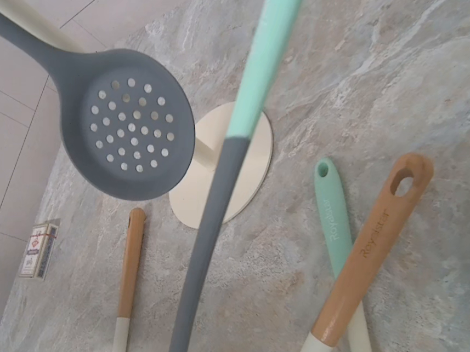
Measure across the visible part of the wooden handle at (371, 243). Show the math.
Physical size ≈ 12.7 cm
Opposite edges: (318, 339), (422, 155)
Apparent size = √((422 − 318)² + (339 − 155)²) = 211 px
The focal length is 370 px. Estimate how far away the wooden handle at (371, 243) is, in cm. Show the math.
Depth = focal length × physical size / apparent size = 370 × 12.7 / 211 = 22.3 cm
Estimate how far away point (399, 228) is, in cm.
23.1
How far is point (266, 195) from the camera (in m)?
0.353
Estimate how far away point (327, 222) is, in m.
0.288
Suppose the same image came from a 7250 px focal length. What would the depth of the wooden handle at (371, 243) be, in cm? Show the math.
Depth = focal length × physical size / apparent size = 7250 × 12.7 / 211 = 436.4 cm
